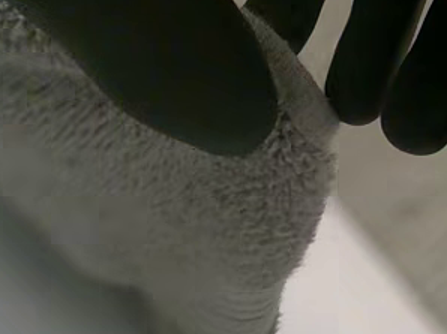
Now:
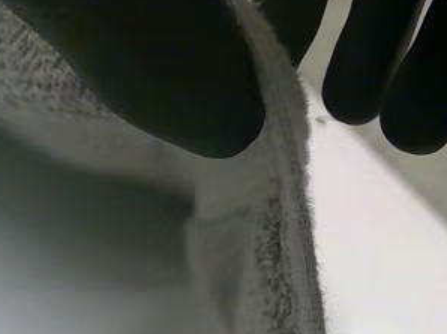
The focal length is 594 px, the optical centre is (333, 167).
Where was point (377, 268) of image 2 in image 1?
out of view
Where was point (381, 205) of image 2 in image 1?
out of view
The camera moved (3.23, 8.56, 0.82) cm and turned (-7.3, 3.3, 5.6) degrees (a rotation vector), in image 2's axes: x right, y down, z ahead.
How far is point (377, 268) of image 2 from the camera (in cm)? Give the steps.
Same point in image 1: out of view, so can't triangulate
Depth by eye ≈ 55.1 cm
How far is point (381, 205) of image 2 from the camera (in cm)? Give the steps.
Same point in image 1: out of view, so can't triangulate
Depth by eye ≈ 63.1 cm
